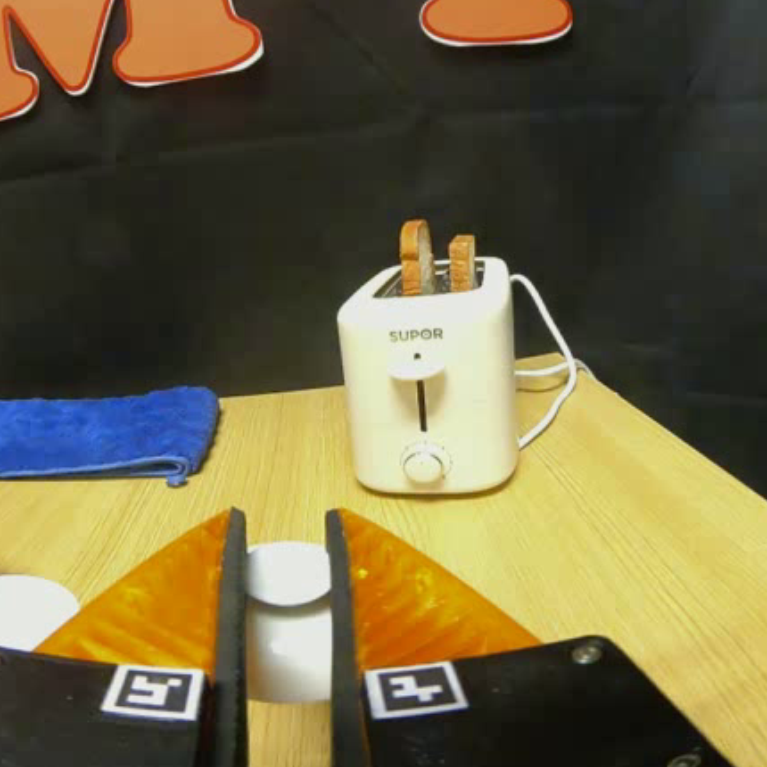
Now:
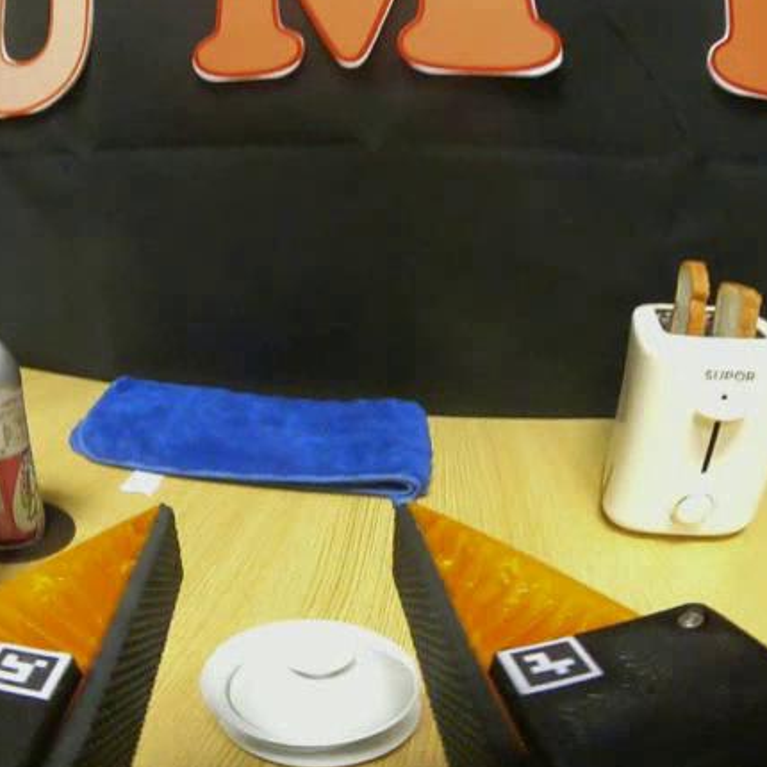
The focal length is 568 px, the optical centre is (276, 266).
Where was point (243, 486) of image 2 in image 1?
[44, 480]
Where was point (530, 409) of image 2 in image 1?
[309, 379]
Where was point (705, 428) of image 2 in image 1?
[408, 389]
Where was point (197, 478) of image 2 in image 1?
[8, 479]
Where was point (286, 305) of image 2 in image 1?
[70, 316]
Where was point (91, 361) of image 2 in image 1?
out of view
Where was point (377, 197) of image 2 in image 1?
[121, 207]
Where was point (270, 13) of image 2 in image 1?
[6, 57]
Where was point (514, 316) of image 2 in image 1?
[271, 296]
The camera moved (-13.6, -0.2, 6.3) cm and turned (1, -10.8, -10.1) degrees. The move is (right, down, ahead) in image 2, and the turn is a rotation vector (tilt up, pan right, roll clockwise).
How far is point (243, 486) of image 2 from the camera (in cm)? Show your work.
Match in image 1: (44, 480)
Lens distortion: too large to triangulate
Depth: about 44.6 cm
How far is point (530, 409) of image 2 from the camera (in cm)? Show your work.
Match in image 1: (309, 379)
Lens distortion: too large to triangulate
Depth: about 54.7 cm
